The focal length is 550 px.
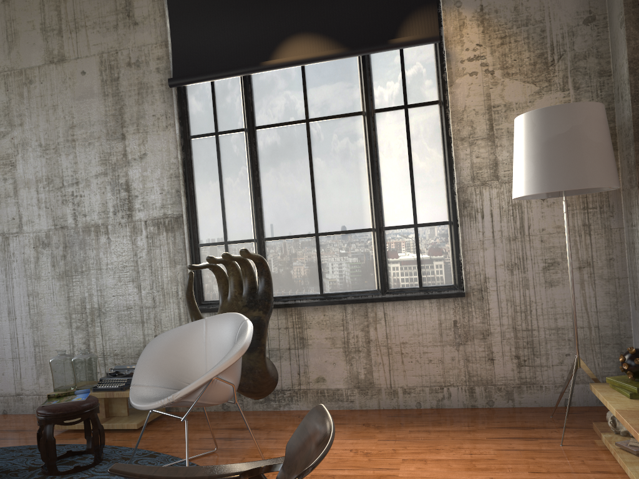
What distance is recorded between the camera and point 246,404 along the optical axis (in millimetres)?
5119

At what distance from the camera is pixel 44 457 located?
12.6 ft

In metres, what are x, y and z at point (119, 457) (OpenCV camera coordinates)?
(-1.49, 1.50, 4.13)

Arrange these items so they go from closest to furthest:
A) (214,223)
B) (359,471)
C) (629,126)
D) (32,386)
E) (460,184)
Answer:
(359,471)
(629,126)
(460,184)
(214,223)
(32,386)

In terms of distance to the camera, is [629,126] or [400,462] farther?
[629,126]

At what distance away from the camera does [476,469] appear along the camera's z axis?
3382mm

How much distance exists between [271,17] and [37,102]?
256cm

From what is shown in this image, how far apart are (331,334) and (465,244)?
1.40 metres

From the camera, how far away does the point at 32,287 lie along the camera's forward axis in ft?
18.5

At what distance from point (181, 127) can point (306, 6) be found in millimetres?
1594

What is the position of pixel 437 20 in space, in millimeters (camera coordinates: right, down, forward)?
(980, -1961, 4585)

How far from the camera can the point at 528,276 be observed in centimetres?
451

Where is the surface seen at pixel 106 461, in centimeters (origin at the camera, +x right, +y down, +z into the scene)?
(-157, 150, 407)

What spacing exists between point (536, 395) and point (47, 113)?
17.3 ft

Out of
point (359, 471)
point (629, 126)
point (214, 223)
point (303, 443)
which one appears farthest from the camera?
point (214, 223)

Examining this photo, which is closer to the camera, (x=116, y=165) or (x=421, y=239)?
(x=421, y=239)

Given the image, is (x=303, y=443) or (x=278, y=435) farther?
(x=278, y=435)

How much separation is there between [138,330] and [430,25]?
3.84 m

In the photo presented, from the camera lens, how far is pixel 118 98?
535 cm

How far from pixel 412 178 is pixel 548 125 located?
1373mm

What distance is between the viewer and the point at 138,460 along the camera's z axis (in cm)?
403

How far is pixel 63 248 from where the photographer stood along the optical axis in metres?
5.54

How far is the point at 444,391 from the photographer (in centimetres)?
469
